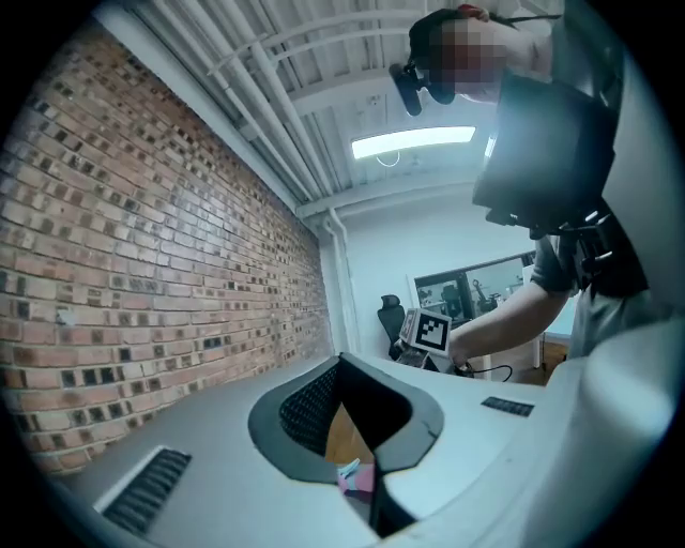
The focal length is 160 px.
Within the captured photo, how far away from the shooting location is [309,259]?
2157 millimetres

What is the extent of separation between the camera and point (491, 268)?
220.6 cm

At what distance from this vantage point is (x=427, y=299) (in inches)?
90.93

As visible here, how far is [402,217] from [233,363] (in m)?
2.734

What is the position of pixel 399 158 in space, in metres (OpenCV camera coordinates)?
(0.761, -1.465, 1.819)

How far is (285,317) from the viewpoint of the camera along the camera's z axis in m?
1.297

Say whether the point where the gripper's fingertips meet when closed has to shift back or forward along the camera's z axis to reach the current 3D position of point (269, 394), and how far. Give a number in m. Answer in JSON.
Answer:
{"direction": "back", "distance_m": 0.054}

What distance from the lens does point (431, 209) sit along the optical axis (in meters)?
2.426

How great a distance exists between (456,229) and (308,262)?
241.2cm

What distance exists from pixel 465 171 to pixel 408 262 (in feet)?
5.248

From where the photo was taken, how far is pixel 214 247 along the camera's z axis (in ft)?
2.446

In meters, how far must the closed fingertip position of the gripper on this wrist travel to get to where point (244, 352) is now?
0.984

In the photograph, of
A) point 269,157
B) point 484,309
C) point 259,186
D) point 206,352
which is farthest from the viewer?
point 484,309

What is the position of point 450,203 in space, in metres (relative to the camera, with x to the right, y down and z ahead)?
(1.874, -1.147, 2.385)

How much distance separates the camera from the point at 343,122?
4.443ft

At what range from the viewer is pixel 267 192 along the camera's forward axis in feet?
4.477

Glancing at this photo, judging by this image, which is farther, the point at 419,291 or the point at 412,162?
the point at 419,291

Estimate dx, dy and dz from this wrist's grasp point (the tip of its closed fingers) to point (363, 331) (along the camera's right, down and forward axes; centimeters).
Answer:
(30.2, 84.3, 214.0)

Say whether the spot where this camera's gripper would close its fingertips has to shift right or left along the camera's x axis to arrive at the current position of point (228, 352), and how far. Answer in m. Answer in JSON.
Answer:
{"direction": "left", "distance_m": 0.600}

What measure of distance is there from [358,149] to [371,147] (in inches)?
4.73

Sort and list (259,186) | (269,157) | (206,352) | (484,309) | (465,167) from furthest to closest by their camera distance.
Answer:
(484,309), (465,167), (269,157), (259,186), (206,352)

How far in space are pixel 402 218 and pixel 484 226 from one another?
1503 millimetres

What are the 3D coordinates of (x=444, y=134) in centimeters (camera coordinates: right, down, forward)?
(90.1, -119.3, 102.2)

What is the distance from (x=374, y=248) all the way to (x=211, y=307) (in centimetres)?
219.4

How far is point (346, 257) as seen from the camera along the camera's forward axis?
2.320 metres

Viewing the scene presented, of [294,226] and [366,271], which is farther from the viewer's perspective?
[366,271]
